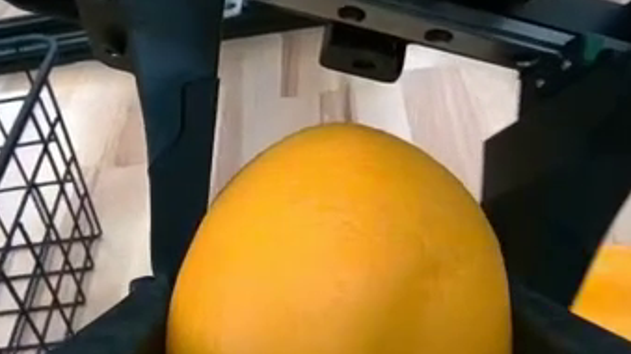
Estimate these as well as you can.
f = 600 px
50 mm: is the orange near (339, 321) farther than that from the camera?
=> Yes
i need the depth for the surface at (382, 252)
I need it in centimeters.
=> Estimated at 8.1 cm.
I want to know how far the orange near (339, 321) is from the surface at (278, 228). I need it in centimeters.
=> They're about 1.5 cm apart.
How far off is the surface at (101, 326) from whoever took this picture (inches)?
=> 3.2 in, roughly.
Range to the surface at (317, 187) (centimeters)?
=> Depth: 8.8 cm.
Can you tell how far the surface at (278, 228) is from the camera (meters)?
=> It's roughly 0.083 m from the lens.
